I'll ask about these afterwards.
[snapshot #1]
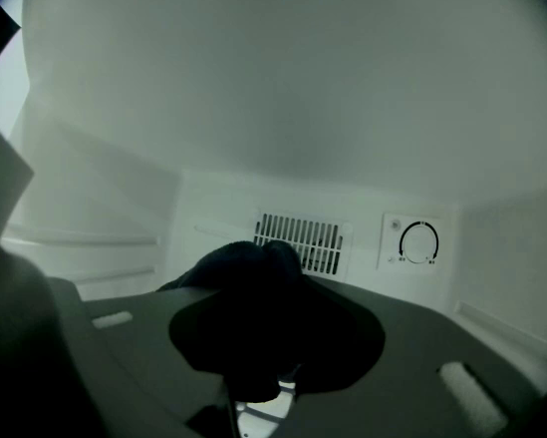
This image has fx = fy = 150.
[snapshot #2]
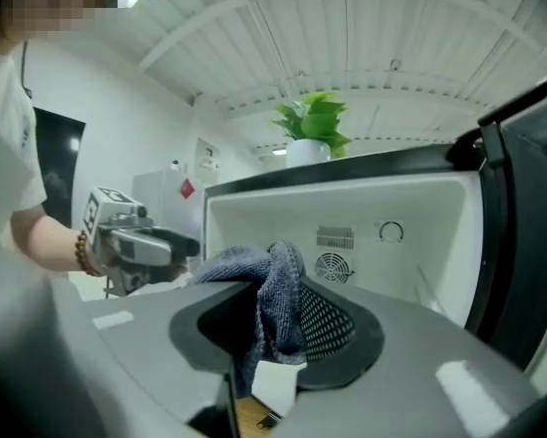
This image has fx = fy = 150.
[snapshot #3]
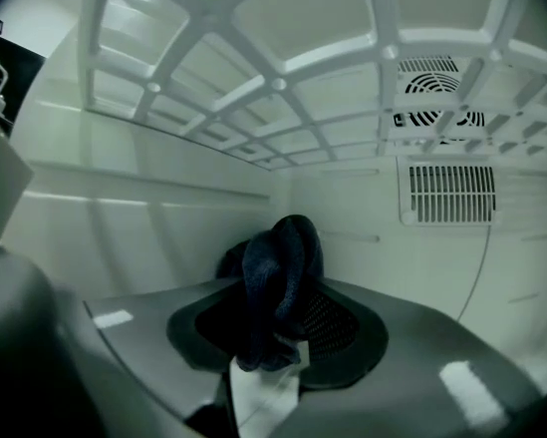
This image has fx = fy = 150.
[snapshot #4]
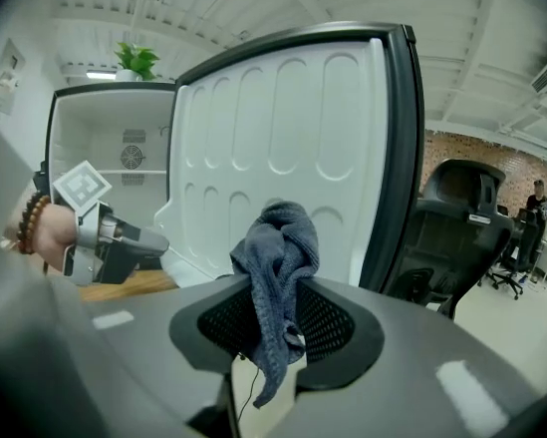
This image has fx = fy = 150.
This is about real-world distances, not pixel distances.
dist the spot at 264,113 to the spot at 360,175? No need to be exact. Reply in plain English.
Straight line: 14 centimetres.
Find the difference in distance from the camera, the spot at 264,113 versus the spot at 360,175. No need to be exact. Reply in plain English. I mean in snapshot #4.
3 centimetres behind.
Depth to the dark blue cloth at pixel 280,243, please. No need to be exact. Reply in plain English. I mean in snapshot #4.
About 10 centimetres.
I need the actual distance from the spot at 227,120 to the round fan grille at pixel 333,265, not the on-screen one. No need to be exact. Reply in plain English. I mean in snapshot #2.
Looks like 282 centimetres.
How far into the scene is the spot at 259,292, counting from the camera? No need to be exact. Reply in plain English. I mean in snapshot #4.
9 centimetres or so.
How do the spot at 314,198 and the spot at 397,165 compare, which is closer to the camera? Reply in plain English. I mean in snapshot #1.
Pretty sure it's the spot at 397,165.
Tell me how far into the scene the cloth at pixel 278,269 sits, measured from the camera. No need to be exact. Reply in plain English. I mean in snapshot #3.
It's 9 centimetres away.
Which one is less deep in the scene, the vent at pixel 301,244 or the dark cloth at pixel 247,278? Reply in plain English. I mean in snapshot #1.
The dark cloth.
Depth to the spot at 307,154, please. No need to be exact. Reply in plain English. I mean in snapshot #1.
It's 9 centimetres away.
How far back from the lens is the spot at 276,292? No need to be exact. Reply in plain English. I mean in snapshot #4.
Estimated at 9 centimetres.
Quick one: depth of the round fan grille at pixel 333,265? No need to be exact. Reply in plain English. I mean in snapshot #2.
It's roughly 32 centimetres from the lens.
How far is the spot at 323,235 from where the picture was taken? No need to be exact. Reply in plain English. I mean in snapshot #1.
Its depth is about 14 centimetres.
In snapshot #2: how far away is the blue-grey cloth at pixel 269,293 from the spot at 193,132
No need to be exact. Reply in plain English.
Straight line: 235 centimetres.
